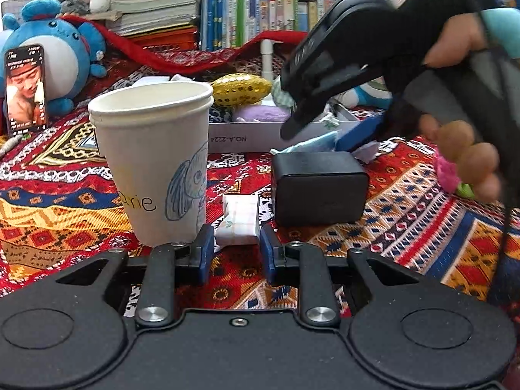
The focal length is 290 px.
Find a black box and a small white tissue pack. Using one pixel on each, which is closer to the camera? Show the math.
Black box: at (319, 186), depth ≈ 18.3 cm
Small white tissue pack: at (238, 220), depth ≈ 15.8 cm
Compare the depths: 15.8 < 18.3
Answer: small white tissue pack
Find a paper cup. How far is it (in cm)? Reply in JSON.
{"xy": [154, 158], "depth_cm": 14.5}
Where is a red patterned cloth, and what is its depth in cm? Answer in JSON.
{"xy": [49, 211], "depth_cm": 20.1}
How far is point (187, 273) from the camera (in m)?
0.10
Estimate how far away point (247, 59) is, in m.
0.59
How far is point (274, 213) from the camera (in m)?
0.20
